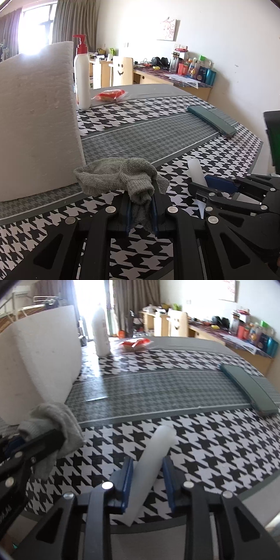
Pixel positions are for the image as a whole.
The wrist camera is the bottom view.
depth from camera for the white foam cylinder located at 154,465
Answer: Roughly 11.7 cm.
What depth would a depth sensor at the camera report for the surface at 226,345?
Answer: About 47.5 cm.
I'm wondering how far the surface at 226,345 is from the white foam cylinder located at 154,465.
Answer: Looks like 69.1 cm.
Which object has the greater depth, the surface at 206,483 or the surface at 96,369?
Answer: The surface at 96,369 is the more distant one.
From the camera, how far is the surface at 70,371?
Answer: Looks like 21.7 cm.
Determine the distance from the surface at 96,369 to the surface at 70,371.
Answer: The distance is about 6.5 cm.
